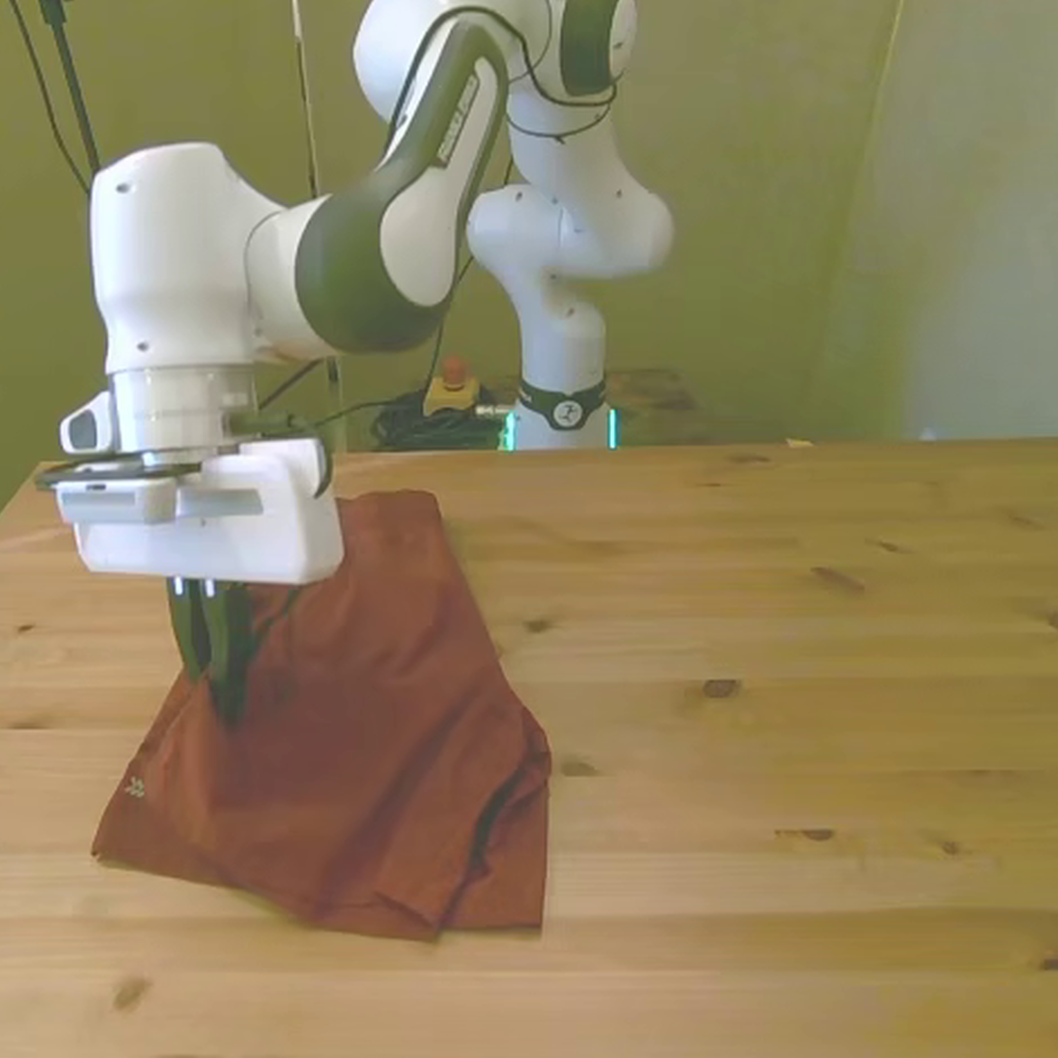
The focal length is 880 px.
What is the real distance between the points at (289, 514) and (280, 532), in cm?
1.3
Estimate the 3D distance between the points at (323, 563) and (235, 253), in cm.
18.9
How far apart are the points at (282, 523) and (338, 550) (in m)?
0.038
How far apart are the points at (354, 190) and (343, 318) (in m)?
0.071
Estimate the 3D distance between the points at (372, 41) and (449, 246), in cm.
20.4
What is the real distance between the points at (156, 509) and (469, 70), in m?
0.344
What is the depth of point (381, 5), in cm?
62.3
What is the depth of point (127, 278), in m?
0.490
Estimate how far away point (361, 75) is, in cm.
64.2
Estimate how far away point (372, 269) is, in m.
0.485
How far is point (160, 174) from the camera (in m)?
0.486
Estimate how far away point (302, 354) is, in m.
0.568
